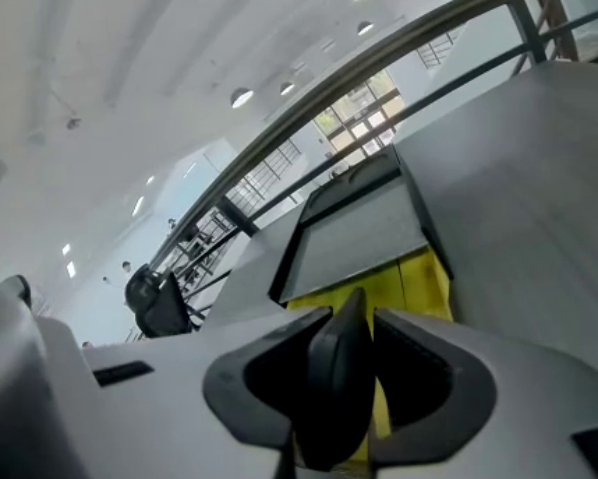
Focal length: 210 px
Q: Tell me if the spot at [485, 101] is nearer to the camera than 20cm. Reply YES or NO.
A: NO
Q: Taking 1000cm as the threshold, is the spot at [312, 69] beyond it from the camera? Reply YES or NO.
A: NO
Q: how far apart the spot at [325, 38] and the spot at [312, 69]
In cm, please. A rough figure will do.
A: Just about 113cm.
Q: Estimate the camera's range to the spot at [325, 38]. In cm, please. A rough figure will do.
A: 498cm from the camera.
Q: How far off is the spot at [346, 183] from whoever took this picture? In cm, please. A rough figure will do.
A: Close to 36cm.
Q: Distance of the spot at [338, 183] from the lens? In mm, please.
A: Estimated at 384mm.
